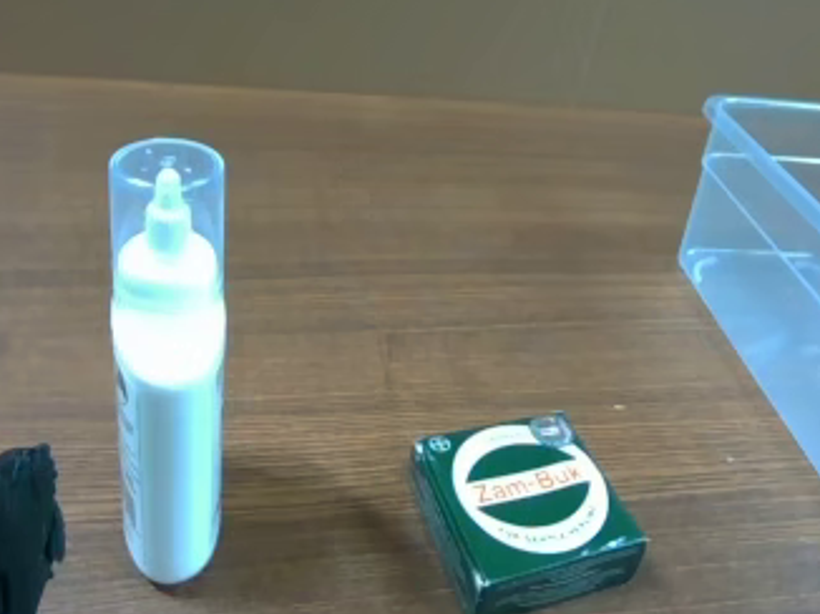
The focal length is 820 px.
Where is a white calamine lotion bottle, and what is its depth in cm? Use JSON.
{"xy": [167, 172], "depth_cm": 21.2}
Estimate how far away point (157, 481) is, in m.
0.23
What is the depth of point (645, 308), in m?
0.44
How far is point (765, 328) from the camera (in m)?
0.39
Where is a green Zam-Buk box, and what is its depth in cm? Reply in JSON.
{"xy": [531, 524], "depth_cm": 27.3}
